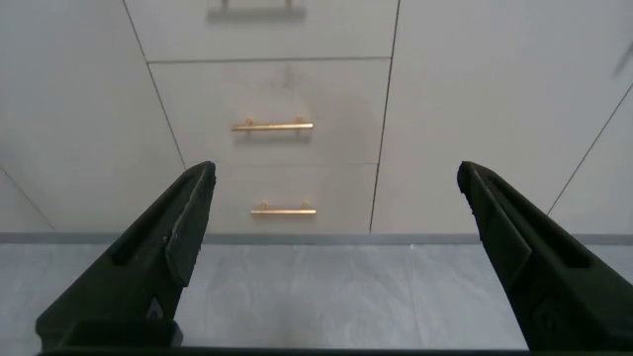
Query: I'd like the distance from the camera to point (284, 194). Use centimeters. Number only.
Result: 78.6
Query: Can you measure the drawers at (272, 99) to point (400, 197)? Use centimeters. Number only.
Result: 39.7
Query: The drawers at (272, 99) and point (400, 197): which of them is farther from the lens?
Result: point (400, 197)
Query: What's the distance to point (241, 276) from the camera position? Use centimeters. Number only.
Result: 86.2
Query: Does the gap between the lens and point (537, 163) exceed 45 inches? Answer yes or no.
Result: no
